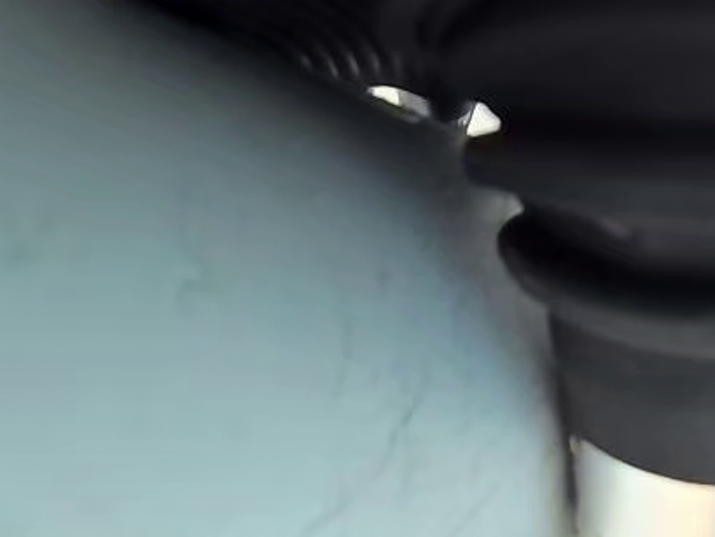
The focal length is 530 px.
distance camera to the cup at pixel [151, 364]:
0.06 meters
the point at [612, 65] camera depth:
0.05 meters
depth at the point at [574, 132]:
0.05 meters
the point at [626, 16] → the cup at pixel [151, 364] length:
0.06 meters
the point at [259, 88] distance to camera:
0.07 meters
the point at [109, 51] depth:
0.06 meters
